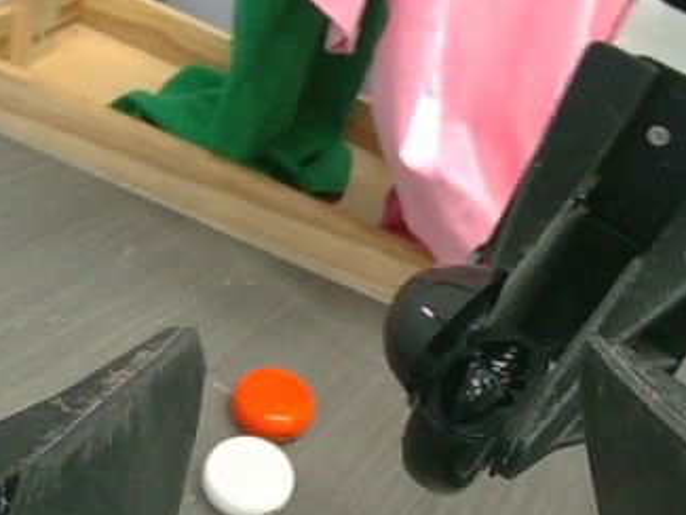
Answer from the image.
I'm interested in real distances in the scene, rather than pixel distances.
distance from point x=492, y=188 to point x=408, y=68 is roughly 0.12 meters
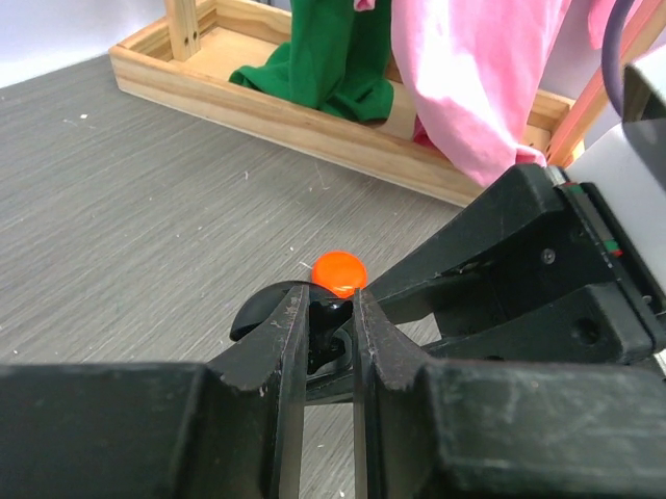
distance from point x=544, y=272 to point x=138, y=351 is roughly 0.29 meters
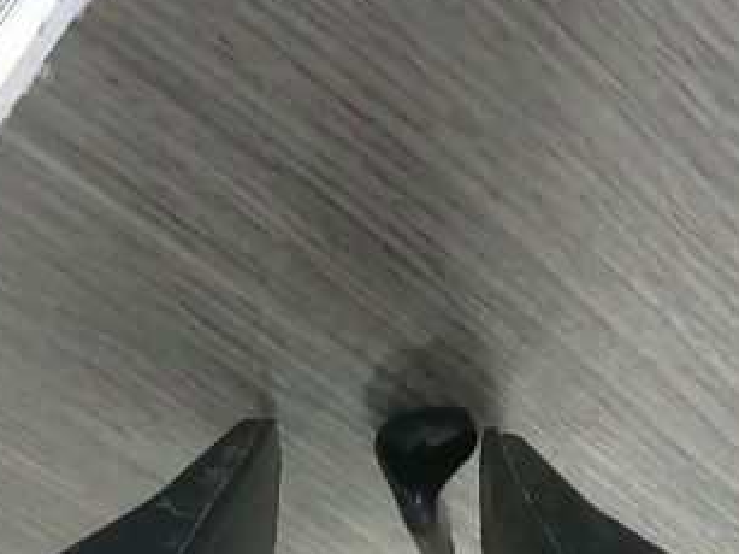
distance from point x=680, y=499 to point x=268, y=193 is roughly 0.09 meters
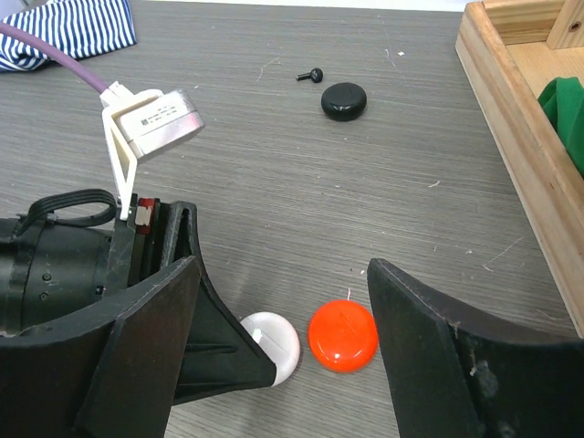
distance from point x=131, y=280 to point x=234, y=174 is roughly 0.21 meters
